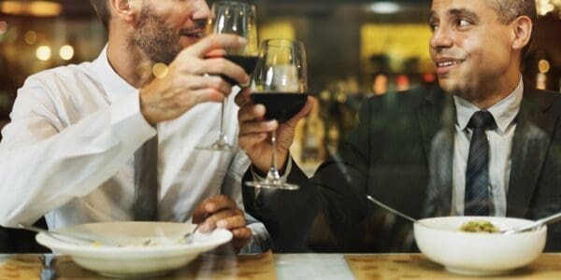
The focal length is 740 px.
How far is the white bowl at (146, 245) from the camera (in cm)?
131.1
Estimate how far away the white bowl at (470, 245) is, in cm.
134.8
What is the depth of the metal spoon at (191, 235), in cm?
149.3
